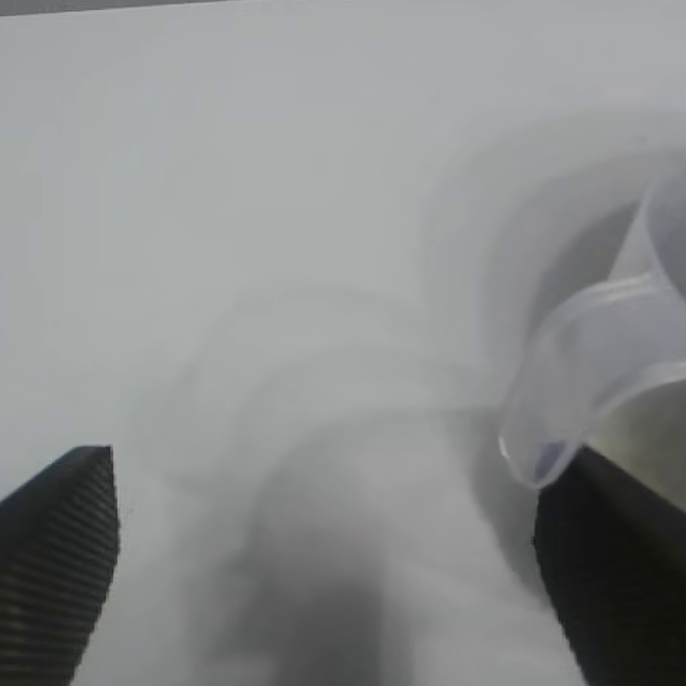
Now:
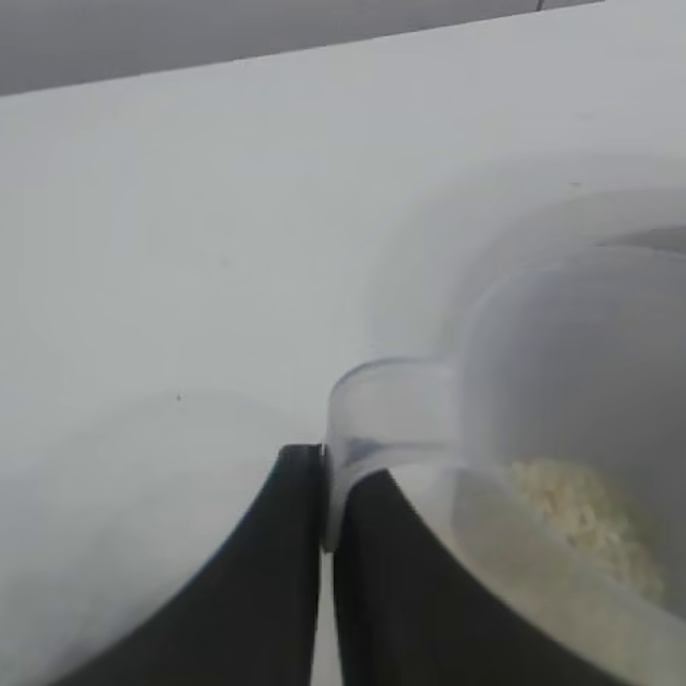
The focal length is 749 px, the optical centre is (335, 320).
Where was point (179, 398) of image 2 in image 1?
[207, 298]
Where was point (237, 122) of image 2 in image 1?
[280, 39]
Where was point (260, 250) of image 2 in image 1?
[297, 164]
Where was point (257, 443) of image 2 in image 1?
[283, 346]
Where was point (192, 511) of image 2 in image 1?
[215, 404]
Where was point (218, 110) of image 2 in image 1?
[262, 27]
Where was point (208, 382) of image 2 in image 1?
[237, 285]
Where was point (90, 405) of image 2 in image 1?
[119, 297]
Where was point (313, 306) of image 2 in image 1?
[348, 223]
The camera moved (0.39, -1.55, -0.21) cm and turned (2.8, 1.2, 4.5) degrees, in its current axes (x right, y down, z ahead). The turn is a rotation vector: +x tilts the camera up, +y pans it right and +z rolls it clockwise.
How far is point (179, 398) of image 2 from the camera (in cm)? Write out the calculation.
In image 1: (207, 298)
Lens distortion: small
With the camera's turn undone = (207, 298) rotated by (-2.8, -1.2, -4.5) degrees = (191, 345)
Shift in y = 345 - 398 = -53 px
Pixels from centre = 345 - 320 = 25 px
Depth = (focal length * move down - pixels from centre * move ahead) / shift = (749 * (-1.55) - 25 * (-0.21)) / (-53) = (-1160.95 - (-5.25)) / (-53) = -1155.7 / (-53) = 21.8 cm
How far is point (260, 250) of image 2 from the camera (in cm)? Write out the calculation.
In image 1: (297, 164)
Lens distortion: small
With the camera's turn undone = (297, 164) rotated by (-2.8, -1.2, -4.5) degrees = (271, 206)
Shift in y = 206 - 250 = -44 px
Pixels from centre = 206 - 320 = -114 px
Depth = (focal length * move down - pixels from centre * move ahead) / shift = (749 * (-1.55) - (-114) * (-0.21)) / (-44) = (-1160.95 - 23.94) / (-44) = -1184.89 / (-44) = 26.9 cm
